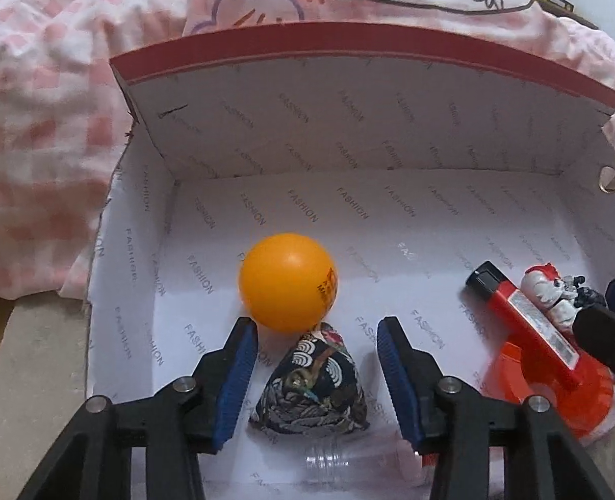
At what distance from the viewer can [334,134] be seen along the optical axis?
14.9 centimetres

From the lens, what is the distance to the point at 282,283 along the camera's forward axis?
10.7cm

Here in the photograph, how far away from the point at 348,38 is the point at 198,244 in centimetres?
12.0

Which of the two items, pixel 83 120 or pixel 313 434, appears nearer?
pixel 313 434

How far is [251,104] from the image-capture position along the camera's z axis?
5.02 inches

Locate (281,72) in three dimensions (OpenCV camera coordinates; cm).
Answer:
(-1.1, -7.2, 11.3)

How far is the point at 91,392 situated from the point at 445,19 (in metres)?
0.25

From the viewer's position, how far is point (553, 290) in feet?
0.39

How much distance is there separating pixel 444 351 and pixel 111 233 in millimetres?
153

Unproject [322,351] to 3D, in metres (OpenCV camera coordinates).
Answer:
(0.005, 0.035, 0.105)

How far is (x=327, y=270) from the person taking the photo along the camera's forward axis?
0.12 meters

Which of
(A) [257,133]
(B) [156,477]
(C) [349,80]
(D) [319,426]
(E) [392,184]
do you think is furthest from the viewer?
(E) [392,184]

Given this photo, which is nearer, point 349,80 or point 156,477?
point 156,477

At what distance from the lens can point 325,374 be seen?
0.317 feet

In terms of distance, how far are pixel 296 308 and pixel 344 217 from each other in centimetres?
6.8

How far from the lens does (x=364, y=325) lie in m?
0.14

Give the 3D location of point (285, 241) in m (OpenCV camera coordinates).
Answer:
(-0.008, -0.003, 0.115)

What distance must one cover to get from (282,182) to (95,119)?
4.50 inches

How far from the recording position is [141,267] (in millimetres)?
131

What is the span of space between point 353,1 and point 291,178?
0.12 metres

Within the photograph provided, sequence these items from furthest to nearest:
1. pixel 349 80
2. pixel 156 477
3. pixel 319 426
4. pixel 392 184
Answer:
pixel 392 184, pixel 349 80, pixel 319 426, pixel 156 477

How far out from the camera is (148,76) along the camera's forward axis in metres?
0.10

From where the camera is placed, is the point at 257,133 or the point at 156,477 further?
the point at 257,133
